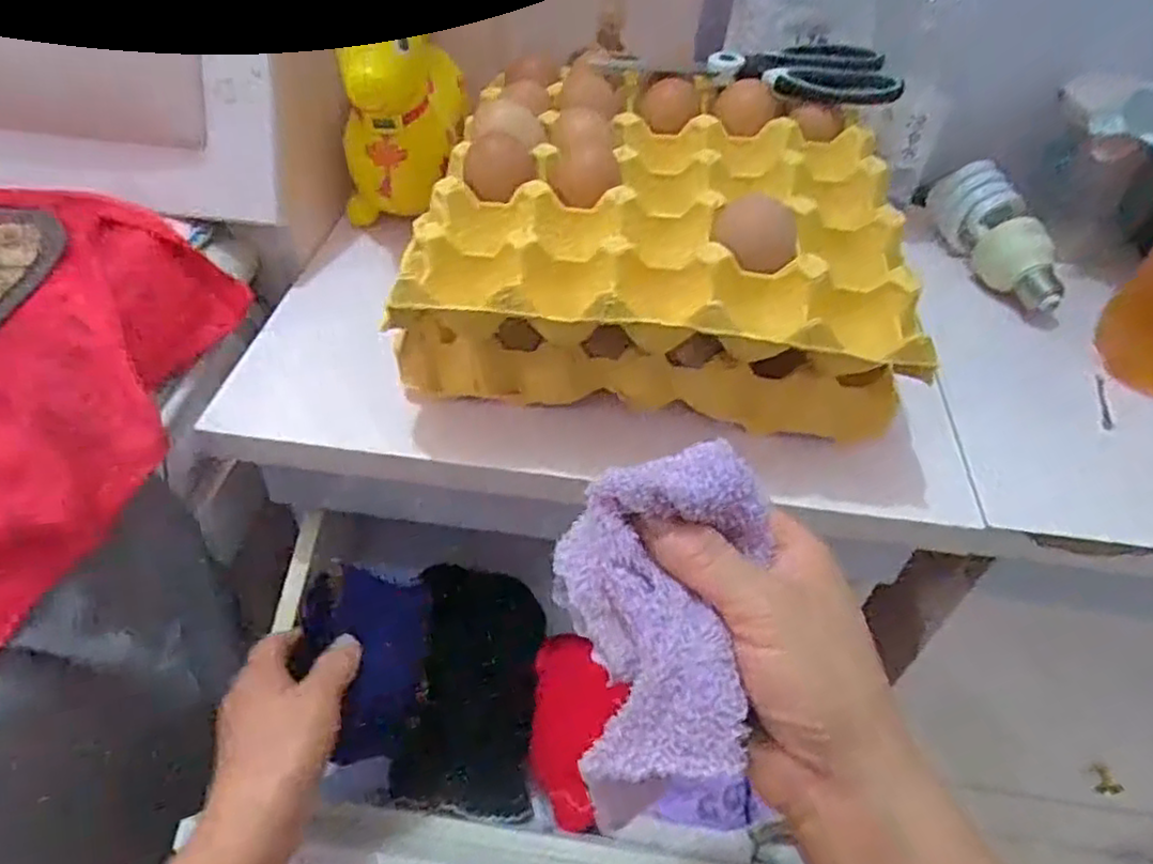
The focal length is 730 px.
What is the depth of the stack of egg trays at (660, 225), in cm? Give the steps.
Edge pixels: (386, 301), (938, 361)
True span ≈ 35.5 cm
Apparent span = √((938 − 386)² + (361 − 301)²) = 555 px
Distance = focal length × true span ÷ apparent span = 730 × 35.5 ÷ 555 = 46.7 cm
